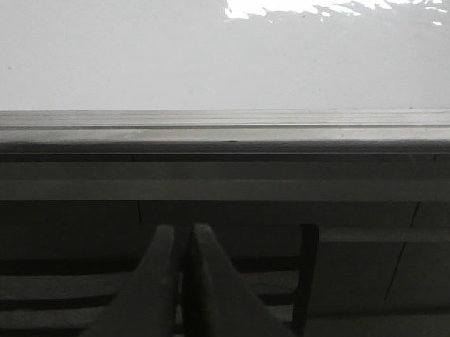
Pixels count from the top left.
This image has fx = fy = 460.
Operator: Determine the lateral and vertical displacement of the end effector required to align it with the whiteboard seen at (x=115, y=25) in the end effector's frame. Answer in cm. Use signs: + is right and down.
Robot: (-3.4, -3.5)
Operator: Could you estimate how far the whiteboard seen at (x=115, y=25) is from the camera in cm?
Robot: 25.8
